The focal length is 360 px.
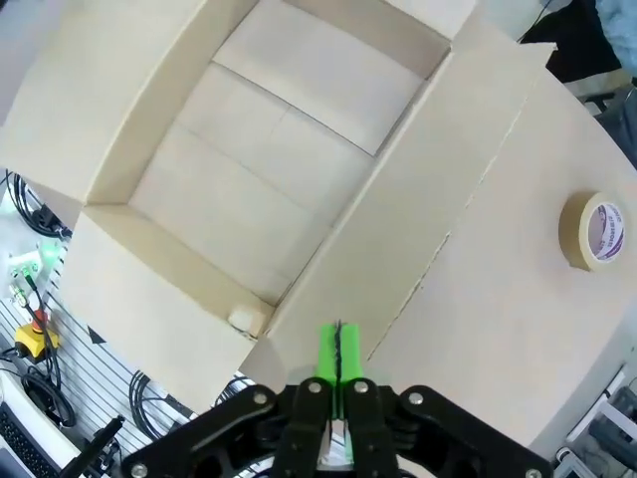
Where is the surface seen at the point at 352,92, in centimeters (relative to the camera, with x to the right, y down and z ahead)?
(4.1, -19.1, 40.4)

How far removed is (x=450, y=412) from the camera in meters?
0.090

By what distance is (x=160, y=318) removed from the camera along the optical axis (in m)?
0.338

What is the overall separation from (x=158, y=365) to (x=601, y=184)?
0.634 meters

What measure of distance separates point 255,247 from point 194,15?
0.283 m

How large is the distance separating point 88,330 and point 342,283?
23.23 inches

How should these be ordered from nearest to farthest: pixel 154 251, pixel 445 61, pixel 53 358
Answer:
1. pixel 445 61
2. pixel 154 251
3. pixel 53 358

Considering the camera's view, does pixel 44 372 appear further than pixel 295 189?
Yes

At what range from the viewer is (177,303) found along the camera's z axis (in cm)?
33.4

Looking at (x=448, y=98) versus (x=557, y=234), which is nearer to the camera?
(x=448, y=98)

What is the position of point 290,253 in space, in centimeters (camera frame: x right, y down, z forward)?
(-3.5, 0.6, 43.0)

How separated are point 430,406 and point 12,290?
79.8cm

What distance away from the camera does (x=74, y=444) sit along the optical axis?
25.70 inches

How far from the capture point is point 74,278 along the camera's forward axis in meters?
0.340

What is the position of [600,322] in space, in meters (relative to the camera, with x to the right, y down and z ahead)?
(0.438, 0.115, 0.422)

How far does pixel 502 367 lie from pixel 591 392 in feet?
5.488

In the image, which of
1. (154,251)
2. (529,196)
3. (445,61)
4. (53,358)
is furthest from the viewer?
(53,358)

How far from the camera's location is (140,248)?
0.349m

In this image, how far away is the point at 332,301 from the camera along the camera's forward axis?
0.329 m

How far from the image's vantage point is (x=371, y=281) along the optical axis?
32.3 cm

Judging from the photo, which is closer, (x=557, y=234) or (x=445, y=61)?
(x=445, y=61)

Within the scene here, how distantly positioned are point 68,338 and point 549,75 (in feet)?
3.290

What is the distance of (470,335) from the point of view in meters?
0.432
